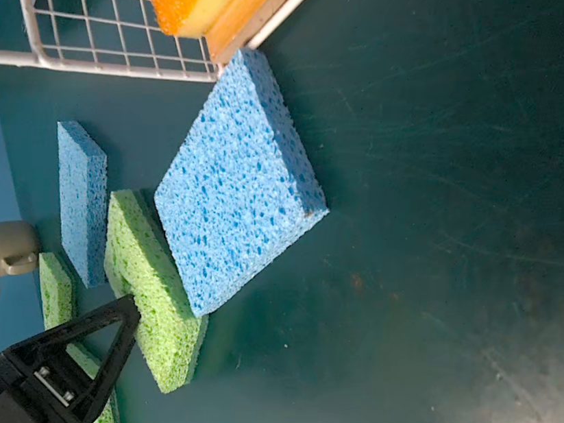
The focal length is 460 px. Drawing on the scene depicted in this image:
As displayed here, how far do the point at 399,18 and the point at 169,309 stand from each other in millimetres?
198

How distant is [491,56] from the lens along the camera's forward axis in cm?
12.9

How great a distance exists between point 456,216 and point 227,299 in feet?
0.473

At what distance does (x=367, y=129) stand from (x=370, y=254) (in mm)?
43

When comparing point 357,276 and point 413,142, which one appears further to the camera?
point 357,276

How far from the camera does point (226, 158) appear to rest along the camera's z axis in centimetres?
21.6

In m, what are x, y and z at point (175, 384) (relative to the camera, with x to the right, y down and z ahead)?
(-0.067, 0.103, 0.291)

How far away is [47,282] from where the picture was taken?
1.772 feet

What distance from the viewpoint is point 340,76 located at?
17.4cm

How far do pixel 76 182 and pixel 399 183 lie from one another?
0.326 m

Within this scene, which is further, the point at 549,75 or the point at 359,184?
the point at 359,184

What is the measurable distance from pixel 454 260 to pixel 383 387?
6.0cm

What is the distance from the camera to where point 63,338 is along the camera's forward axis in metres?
0.292

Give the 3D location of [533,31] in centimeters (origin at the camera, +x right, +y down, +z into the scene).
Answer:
(6.5, -4.3, 12.0)

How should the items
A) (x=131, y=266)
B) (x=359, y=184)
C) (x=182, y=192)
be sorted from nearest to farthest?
(x=359, y=184) < (x=182, y=192) < (x=131, y=266)

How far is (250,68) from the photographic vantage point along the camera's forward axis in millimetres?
197

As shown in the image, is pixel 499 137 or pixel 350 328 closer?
pixel 499 137

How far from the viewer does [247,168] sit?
0.667 feet

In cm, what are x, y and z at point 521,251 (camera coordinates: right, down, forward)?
(6.8, 1.1, 12.7)

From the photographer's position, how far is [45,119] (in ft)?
1.741

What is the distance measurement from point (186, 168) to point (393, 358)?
141 mm

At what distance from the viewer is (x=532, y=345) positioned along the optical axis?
0.419 feet

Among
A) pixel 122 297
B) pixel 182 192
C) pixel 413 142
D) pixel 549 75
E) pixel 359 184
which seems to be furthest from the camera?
pixel 122 297
